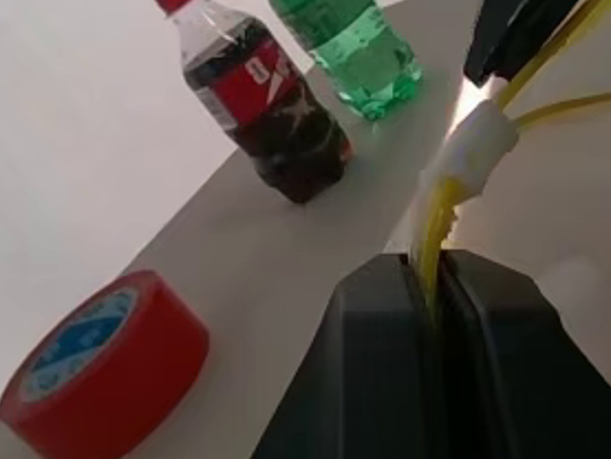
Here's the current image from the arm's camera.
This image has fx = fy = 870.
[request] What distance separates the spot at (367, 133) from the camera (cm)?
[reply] 60.3 centimetres
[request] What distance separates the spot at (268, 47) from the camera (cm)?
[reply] 53.1 centimetres
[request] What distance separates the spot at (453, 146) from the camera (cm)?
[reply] 10.5 centimetres
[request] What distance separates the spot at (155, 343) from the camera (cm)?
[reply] 46.4 centimetres
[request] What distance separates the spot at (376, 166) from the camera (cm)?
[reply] 55.4 centimetres
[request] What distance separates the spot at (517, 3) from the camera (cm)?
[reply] 10.4 centimetres
